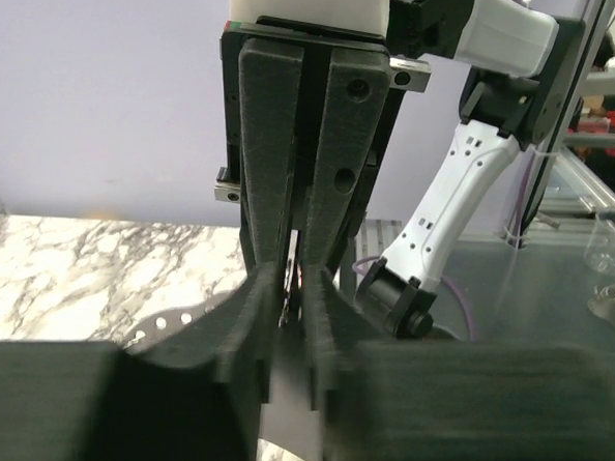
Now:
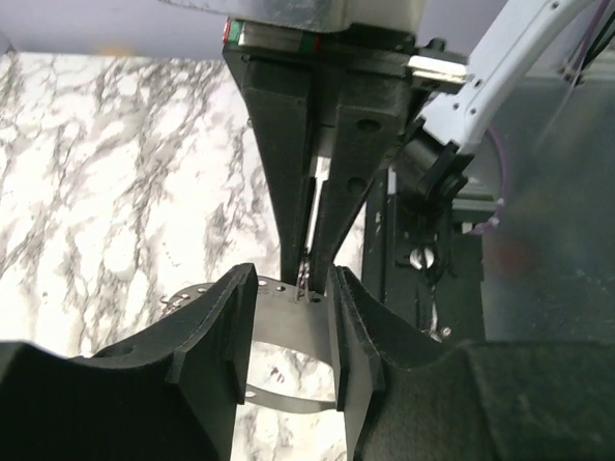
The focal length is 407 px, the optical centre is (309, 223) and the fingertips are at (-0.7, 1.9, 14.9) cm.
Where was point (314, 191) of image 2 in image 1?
[289, 239]
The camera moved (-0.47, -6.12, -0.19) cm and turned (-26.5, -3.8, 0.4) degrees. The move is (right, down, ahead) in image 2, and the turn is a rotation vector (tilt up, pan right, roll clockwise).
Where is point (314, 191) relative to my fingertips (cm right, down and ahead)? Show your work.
Match in image 1: (289, 239)
Lens distortion: small
With the camera's turn undone = (289, 239) rotated by (26.5, 3.8, -0.4) degrees = (315, 40)
Shift in y = 40 - 191 = -151 px
Pixels from centre = 40 - 223 = -183 px
Depth = (focal length * move down - pixels from centre * move ahead) / shift = (407 * (-6.12) - (-183) * (-0.19)) / (-151) = (-2490.84 - 34.77) / (-151) = -2525.61 / (-151) = 16.7 cm
Right of the camera = (x - centre x) * depth / focal length = (314 - 309) * 16.7 / 407 = 0.2 cm
Down from the camera = (y - centre y) * depth / focal length = (191 - 223) * 16.7 / 407 = -1.3 cm
From the fingertips = (right, down, depth) - fingertips = (0.2, -1.3, 16.7) - (-0.7, 1.9, 14.9) = (0.9, -3.2, 1.8) cm
Between the fingers? no
